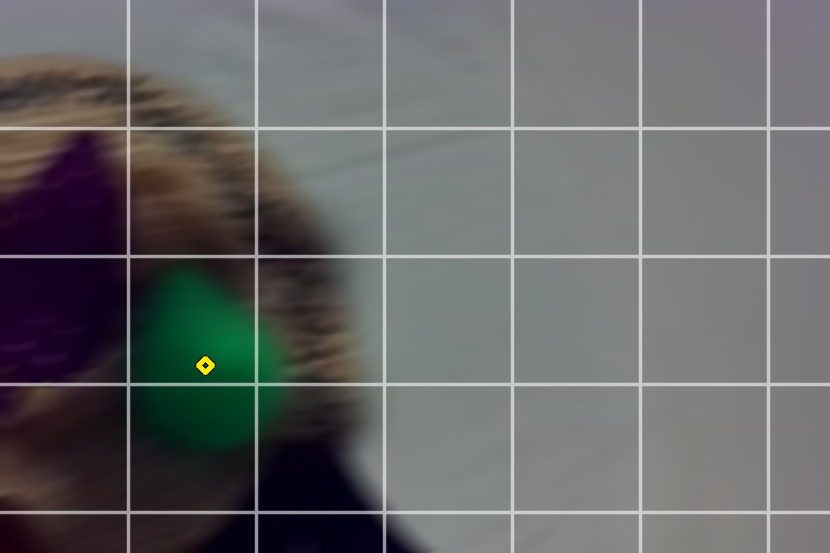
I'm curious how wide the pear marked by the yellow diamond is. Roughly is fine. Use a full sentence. A gripper closing on the pear marked by the yellow diamond needs an opening of about 0.06 m.
